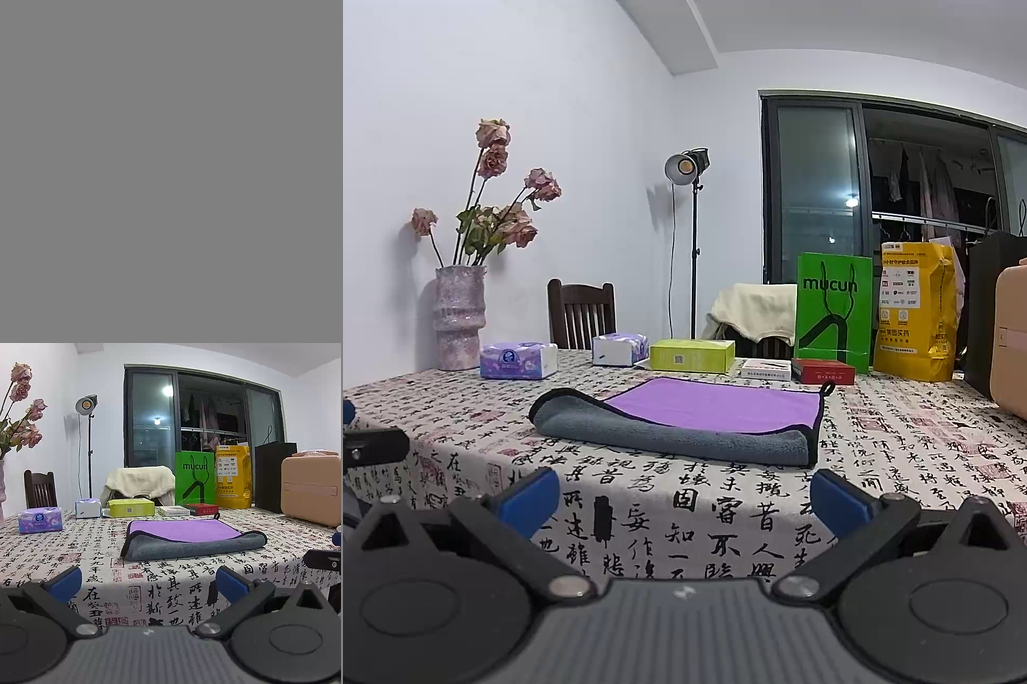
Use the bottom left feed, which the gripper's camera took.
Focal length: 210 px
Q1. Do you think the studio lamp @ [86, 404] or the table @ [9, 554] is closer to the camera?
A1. table

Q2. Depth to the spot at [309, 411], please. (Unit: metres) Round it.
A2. 2.7

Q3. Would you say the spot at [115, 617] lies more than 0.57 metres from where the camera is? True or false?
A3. False.

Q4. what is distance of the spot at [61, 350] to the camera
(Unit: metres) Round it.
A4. 1.3

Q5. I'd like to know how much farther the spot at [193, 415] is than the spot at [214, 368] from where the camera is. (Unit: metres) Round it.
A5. 1.2

